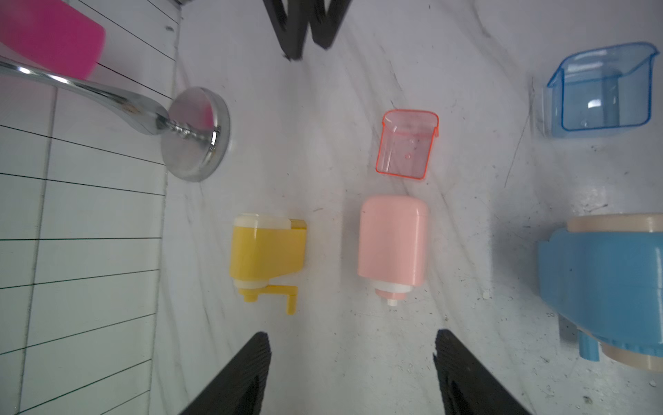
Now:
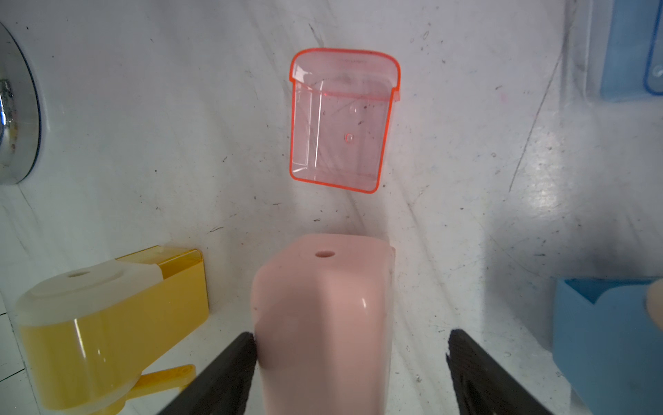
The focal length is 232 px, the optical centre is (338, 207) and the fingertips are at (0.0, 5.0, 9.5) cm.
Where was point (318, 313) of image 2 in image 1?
[393, 214]
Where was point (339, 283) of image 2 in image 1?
[404, 203]
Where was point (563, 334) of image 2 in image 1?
[544, 271]
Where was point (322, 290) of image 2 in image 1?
[393, 205]
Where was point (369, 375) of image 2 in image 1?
[416, 249]
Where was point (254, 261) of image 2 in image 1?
[339, 231]
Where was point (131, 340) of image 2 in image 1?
[271, 254]
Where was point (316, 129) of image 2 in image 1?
[389, 151]
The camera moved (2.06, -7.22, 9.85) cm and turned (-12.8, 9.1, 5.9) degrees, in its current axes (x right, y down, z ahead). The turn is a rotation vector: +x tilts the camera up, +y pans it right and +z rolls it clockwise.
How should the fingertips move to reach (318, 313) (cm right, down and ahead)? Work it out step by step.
Same point in image 1: (393, 214)
Lens distortion: small
Corrected for the turn = (393, 214) rotated by (12.8, -9.1, -5.9) degrees = (354, 158)
Disparity in y = 158 − 313 = -155 px
Pixels from centre = 158 − 207 = -49 px
Depth = (focal length × move down − pixels from centre × move ahead) ÷ disparity = (232 × (-7.22) − (-49) × 9.85) ÷ (-155) = (-1675.04 − (-482.65)) ÷ (-155) = -1192.39 ÷ (-155) = 7.7 cm
Right of the camera ≈ -0.6 cm
Down from the camera ≈ 3.3 cm
From the fingertips = (right, down, depth) − fingertips = (-0.6, 3.3, 7.7) − (0.0, 5.0, 9.5) = (-0.6, -1.7, -1.8) cm
Would closing now pinch that exact spot? no
